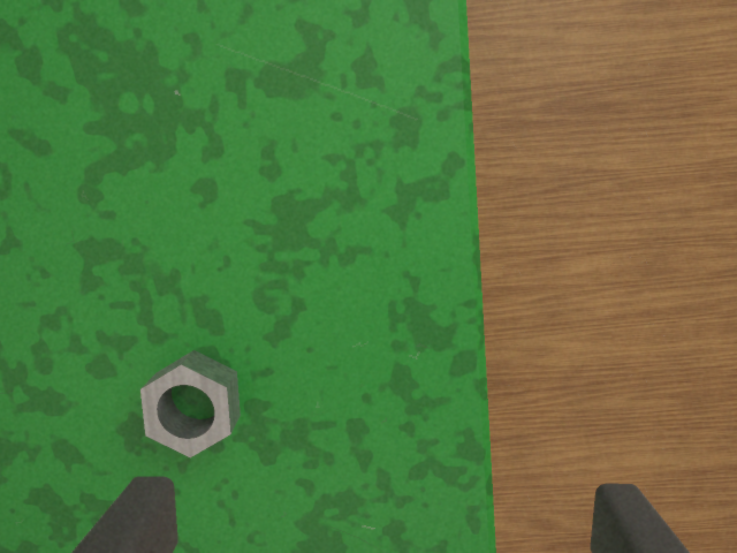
depth reading for the nut seen at <181, 425>	15.5 cm
est. distance the spot at pixel <17, 272> to the spot at pixel <37, 259>	0.6 cm
nearest to cam (the spot at pixel <61, 164>|the spot at pixel <654, 189>)	the spot at pixel <61, 164>
